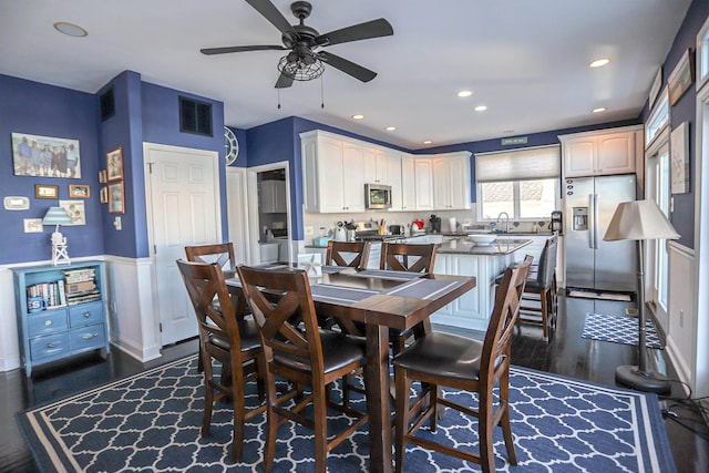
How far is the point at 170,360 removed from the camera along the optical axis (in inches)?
131

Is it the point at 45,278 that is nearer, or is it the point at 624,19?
the point at 624,19

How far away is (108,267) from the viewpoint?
381 cm

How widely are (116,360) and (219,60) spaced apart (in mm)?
2865

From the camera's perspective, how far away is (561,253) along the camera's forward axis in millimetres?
5891

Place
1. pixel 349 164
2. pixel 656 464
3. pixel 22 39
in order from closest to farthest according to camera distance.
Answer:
pixel 656 464, pixel 22 39, pixel 349 164

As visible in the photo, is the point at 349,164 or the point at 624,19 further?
the point at 349,164

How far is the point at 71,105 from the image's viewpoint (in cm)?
363

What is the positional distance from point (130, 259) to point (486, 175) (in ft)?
19.1

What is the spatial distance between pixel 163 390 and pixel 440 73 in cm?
360

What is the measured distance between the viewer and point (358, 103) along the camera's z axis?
171 inches

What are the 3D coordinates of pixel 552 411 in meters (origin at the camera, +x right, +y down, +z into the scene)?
(1.25, 1.11, 2.32)

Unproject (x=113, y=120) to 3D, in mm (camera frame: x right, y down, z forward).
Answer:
(-2331, -1125, 3543)

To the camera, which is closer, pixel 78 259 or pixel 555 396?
pixel 555 396

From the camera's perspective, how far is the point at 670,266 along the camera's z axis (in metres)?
3.14

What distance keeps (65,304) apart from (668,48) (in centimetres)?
576

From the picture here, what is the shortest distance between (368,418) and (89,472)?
145 centimetres

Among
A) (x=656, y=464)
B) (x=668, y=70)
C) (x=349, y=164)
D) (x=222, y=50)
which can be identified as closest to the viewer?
(x=656, y=464)

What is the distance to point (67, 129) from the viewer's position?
11.8ft

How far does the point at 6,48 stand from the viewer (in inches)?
110

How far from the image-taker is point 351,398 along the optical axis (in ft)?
8.45

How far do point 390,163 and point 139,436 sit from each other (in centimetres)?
513

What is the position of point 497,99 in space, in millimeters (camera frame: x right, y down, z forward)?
(1694, -1622, 4324)
